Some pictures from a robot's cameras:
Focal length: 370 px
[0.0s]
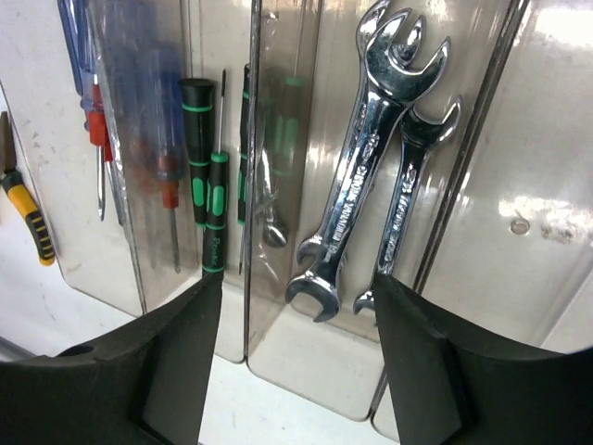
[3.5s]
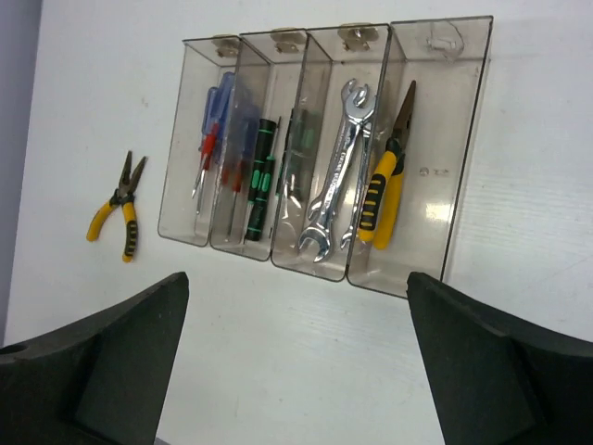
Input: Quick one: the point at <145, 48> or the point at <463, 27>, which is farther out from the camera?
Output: The point at <145, 48>
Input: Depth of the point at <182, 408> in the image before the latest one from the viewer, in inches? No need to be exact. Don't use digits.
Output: Four inches
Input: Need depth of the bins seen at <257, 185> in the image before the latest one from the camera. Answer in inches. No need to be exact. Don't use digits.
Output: Seven inches
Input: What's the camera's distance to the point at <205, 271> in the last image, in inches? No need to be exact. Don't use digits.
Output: Eighteen inches
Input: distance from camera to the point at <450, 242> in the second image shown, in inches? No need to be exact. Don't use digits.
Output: Thirteen inches
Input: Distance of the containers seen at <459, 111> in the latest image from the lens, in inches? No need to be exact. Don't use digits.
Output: Thirteen inches
